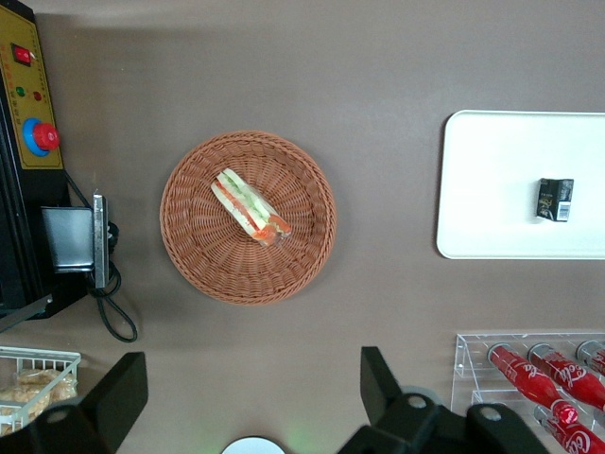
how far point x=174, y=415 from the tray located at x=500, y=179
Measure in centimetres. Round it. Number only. 77
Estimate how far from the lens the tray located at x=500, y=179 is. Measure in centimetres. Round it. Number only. 66
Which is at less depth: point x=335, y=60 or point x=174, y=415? point x=335, y=60
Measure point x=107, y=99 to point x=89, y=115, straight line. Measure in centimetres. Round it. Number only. 4
